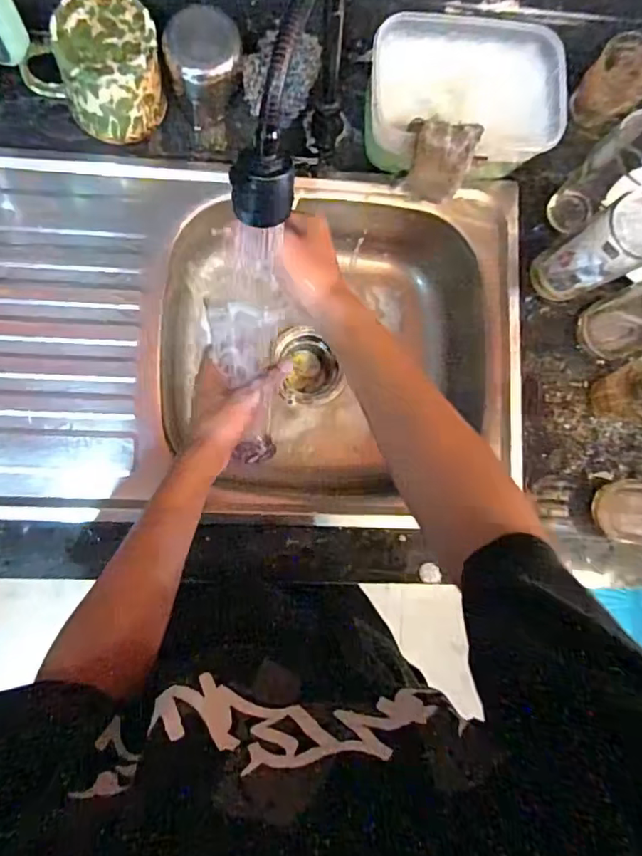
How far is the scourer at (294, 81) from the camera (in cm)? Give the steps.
Endpoints: (316, 35), (252, 117)
Real size ≈ 11.2 cm
Size in pixels = √((316 − 252)² + (117 − 35)²) = 104 px
Focal length ≈ 560 px
Depth = focal length × real size / size in pixels = 560 × 11.2 / 104 = 60.3 cm
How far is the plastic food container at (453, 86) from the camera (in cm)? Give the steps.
Endpoints: (367, 98), (567, 97)
Real size ≈ 22.0 cm
Size in pixels = √((567 − 367)² + (98 − 97)²) = 200 px
Depth = focal length × real size / size in pixels = 560 × 22.0 / 200 = 61.6 cm
